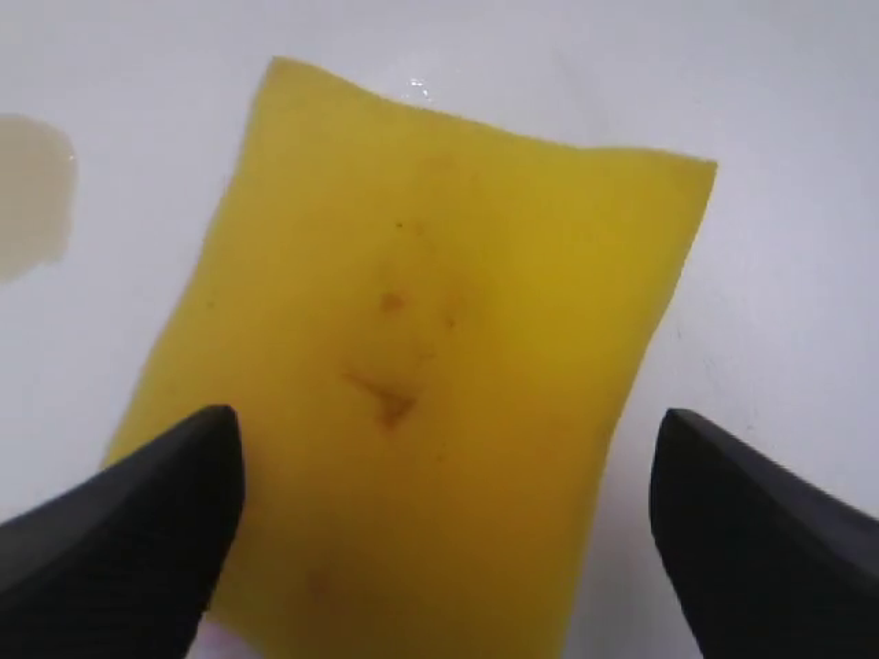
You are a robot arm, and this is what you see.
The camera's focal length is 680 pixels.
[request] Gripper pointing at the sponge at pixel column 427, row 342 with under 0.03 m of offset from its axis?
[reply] yep
